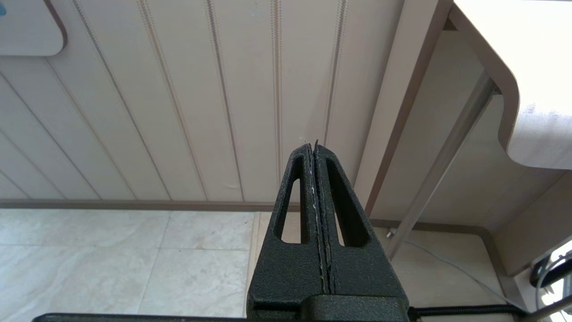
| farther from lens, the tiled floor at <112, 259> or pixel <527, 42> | The tiled floor at <112, 259>. |
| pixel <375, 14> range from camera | 519 millimeters. |
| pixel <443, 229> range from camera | 919 millimeters. |
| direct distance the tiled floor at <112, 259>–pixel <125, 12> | 671 millimeters. |
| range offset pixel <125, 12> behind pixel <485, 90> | 258 millimeters. |
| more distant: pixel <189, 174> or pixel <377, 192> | Pixel <189, 174>. |
